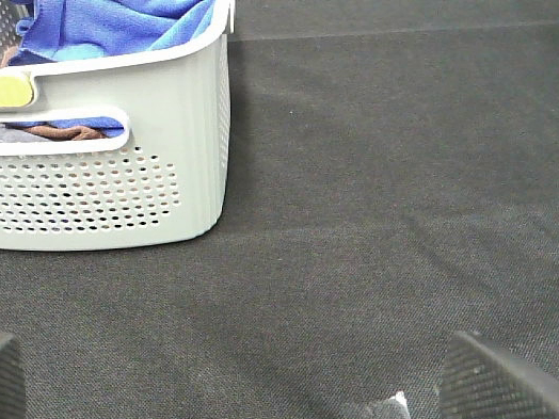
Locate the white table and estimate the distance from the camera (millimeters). I can't spot any white table.
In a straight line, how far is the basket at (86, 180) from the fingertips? Around 304 mm.
